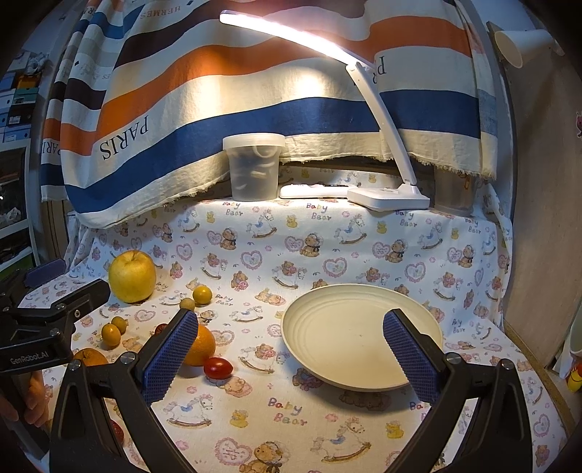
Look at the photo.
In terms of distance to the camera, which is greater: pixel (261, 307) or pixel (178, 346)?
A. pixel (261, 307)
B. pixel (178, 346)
A
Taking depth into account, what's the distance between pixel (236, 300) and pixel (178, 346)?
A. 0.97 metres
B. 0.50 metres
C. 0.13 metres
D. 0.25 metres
D
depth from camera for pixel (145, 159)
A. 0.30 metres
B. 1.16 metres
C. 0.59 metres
A
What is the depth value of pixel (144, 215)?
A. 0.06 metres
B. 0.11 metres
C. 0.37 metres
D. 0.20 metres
C
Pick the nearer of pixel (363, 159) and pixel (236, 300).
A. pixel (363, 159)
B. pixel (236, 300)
B
